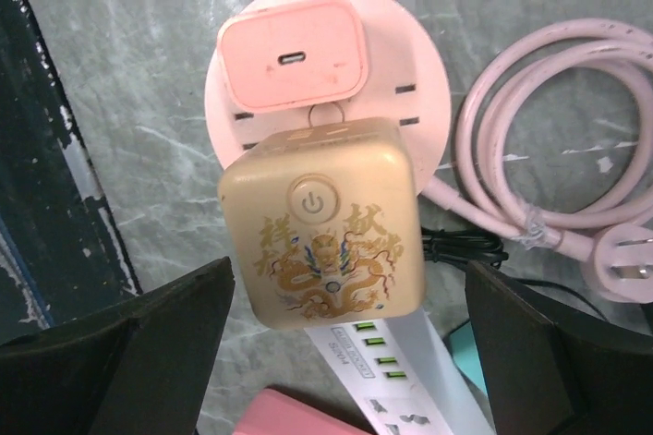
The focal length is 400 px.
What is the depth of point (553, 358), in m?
0.08
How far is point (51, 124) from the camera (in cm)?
19.7
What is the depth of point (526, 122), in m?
0.19
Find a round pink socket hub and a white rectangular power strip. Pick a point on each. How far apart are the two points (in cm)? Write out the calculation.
Round pink socket hub: at (405, 92), depth ≈ 15.6 cm
White rectangular power strip: at (385, 355), depth ≈ 18.6 cm
Gap across the image ≈ 11.3 cm
Depth gap = 18.6 - 15.6 = 3.0 cm
Straight-line distance = √(gap across the image² + depth gap²) = √(11.3² + 3.0²) = 11.7 cm
